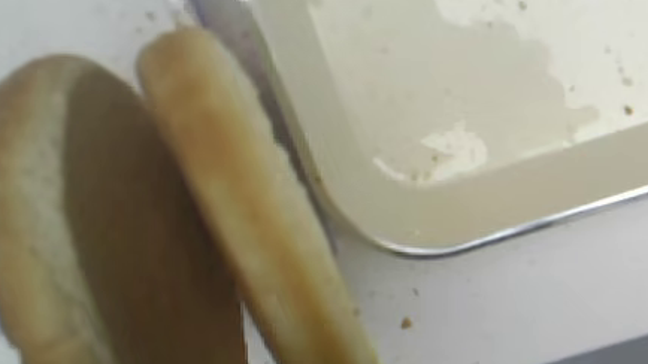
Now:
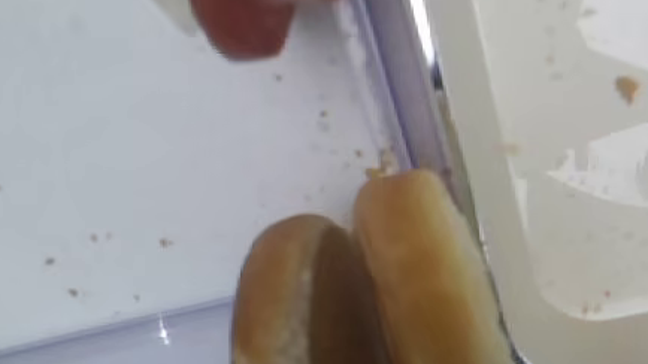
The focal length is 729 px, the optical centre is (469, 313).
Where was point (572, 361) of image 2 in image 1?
[401, 226]
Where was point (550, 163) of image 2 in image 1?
[357, 14]
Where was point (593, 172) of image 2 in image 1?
[399, 22]
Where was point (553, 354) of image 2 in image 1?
[380, 219]
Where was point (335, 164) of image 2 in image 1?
[121, 28]
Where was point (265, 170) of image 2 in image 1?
[43, 40]
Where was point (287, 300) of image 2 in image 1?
[34, 120]
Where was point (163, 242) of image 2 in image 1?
out of view
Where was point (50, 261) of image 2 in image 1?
out of view
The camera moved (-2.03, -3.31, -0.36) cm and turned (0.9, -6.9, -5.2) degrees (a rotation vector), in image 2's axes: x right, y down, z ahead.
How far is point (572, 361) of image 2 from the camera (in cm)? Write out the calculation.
Same point in image 1: (401, 226)
Lens distortion: small
With the camera's turn undone = (401, 226) rotated by (-0.9, 6.9, 5.2) degrees = (497, 236)
Disparity in y = 236 − 361 = -125 px
Pixels from centre = 236 − 313 = -77 px
Depth = (focal length × move down − pixels from centre × move ahead) / disparity = (729 × (-3.31) − (-77) × (-0.36)) / (-125) = (-2412.99 − 27.72) / (-125) = -2440.71 / (-125) = 19.5 cm
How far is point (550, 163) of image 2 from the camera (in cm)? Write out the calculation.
Same point in image 1: (357, 14)
Lens distortion: small
With the camera's turn undone = (357, 14) rotated by (-0.9, 6.9, 5.2) degrees = (472, 25)
Disparity in y = 25 − 163 = -138 px
Pixels from centre = 25 − 313 = -288 px
Depth = (focal length × move down − pixels from centre × move ahead) / disparity = (729 × (-3.31) − (-288) × (-0.36)) / (-138) = (-2412.99 − 103.68) / (-138) = -2516.67 / (-138) = 18.2 cm
